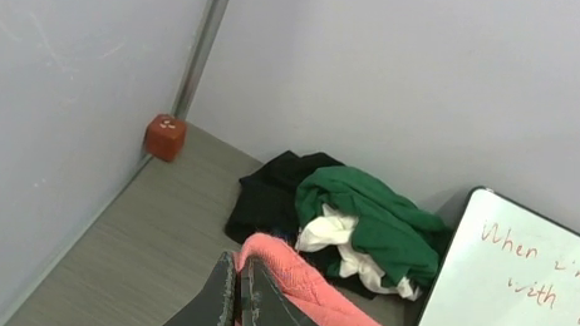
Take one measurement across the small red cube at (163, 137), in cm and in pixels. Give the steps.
Physical span ≈ 7.6 cm
Opposite edges: (156, 155), (173, 116)
Apparent span = √((173 - 156)² + (155 - 116)²) = 43 px
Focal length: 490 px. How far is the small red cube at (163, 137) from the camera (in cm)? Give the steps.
Distance = focal length · physical span / apparent span = 490 · 7.6 / 43 = 86.6 cm
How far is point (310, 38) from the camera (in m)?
0.808
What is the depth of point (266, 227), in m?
0.816
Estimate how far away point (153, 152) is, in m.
0.888
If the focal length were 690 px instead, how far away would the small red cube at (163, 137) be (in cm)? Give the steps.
Distance = focal length · physical span / apparent span = 690 · 7.6 / 43 = 122.0 cm
